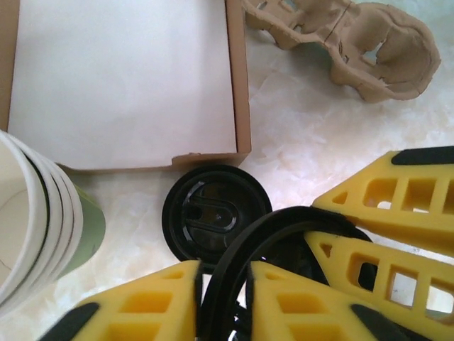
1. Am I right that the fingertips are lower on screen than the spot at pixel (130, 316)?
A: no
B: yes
A: no
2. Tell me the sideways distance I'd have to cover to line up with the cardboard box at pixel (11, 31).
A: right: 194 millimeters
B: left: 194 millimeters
B: left: 194 millimeters
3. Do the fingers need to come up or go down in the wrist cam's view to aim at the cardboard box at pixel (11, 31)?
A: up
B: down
A: up
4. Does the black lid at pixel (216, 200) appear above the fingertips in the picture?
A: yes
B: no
A: yes
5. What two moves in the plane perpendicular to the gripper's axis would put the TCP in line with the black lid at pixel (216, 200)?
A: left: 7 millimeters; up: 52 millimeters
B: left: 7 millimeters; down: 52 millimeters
B: left: 7 millimeters; down: 52 millimeters
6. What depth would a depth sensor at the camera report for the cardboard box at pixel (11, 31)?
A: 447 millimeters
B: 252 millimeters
B: 252 millimeters
